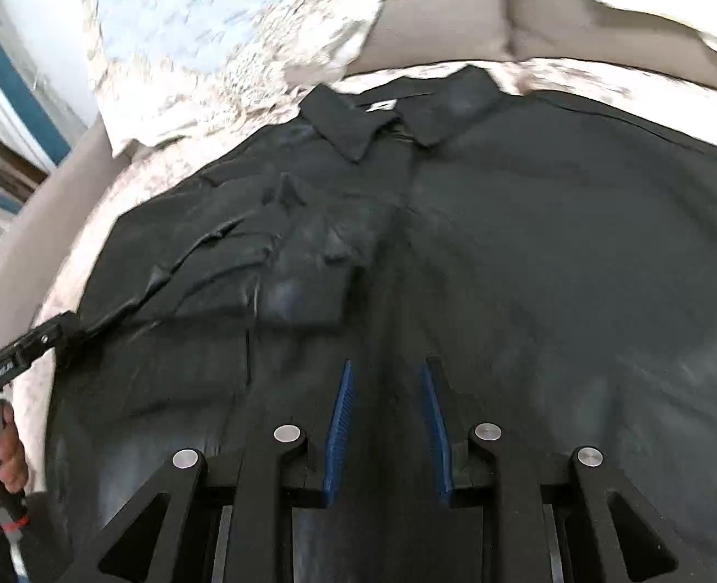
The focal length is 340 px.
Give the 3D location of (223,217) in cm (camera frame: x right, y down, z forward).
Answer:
(-9.2, -4.9, 21.3)

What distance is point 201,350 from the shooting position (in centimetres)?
17.8

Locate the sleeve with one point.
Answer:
(287, 287)

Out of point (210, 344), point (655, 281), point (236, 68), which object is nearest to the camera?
point (655, 281)

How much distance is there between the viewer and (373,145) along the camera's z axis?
0.227m

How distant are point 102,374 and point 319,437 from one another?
0.213 meters

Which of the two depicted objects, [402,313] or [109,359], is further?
[109,359]

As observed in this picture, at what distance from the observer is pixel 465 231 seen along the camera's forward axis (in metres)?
0.167

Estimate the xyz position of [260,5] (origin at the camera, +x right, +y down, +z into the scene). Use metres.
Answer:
(-0.126, -0.336, 0.282)

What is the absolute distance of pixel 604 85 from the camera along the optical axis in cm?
19.7

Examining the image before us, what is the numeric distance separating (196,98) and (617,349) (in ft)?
1.815

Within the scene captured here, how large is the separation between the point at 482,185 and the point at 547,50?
224 mm

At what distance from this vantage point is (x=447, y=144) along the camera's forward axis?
0.206 m

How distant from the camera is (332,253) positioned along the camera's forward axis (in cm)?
18.0

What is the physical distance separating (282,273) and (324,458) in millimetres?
124

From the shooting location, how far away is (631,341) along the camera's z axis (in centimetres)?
10.6

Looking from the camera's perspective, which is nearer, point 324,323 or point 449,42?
point 324,323

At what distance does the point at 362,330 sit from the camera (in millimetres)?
158
